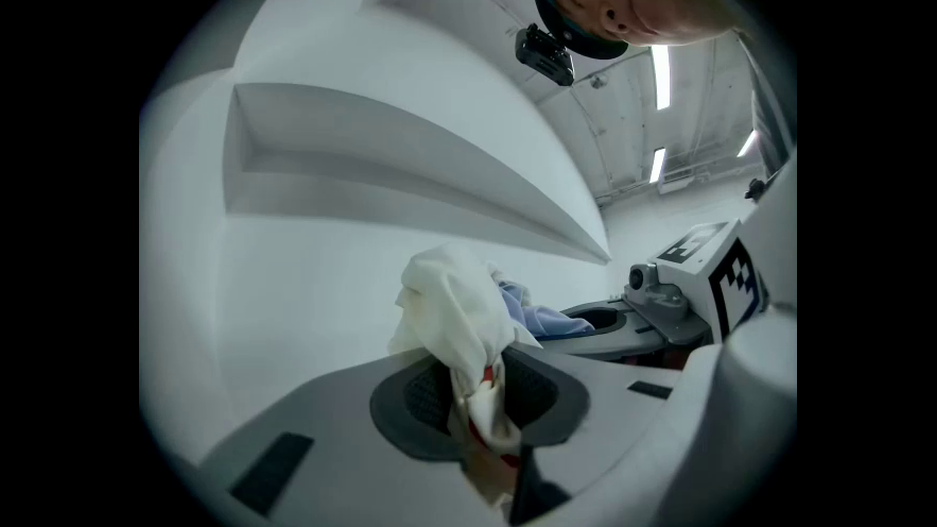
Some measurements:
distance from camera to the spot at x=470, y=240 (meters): 0.435
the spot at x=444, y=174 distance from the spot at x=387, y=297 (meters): 0.303
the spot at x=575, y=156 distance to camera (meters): 1.951
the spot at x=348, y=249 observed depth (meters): 0.244
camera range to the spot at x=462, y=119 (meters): 0.257
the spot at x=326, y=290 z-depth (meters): 0.212
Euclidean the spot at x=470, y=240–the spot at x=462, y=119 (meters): 0.287
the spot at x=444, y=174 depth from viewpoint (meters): 0.359
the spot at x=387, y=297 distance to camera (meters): 0.278
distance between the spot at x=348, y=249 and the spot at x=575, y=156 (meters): 3.040
